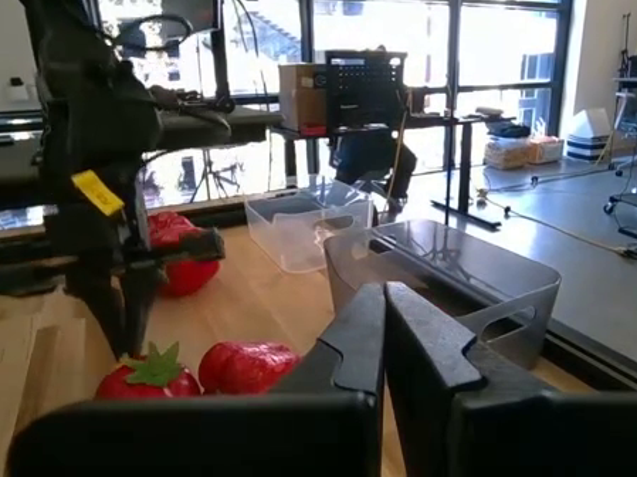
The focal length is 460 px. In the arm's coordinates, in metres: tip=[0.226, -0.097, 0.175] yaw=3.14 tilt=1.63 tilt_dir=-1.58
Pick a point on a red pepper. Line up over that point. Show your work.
Red pepper: at (241, 368)
Where the gripper would land: below the image
Error right in the image ~ -0.080 m
Error up in the image ~ 0.164 m
Image right, in the arm's axes = (cos(yaw), sin(yaw)) = (cos(3.14), sin(3.14)) = (-1.000, 0.002)
Image up, in the arm's axes = (-sin(yaw), cos(yaw)) = (-0.002, -1.000)
Move = error right * image right + error up * image up = -0.080 * (-1.000, 0.002) + 0.164 * (-0.002, -1.000) = (0.080, -0.164) m
New position = tip + move = (0.226, -0.097) + (0.080, -0.164) = (0.306, -0.261) m
Distance to move = sqrt(0.080**2 + (-0.164)**2) = 0.182 m
Already lined up (within 0.02 m)? 0.182 >= 0.02, so no
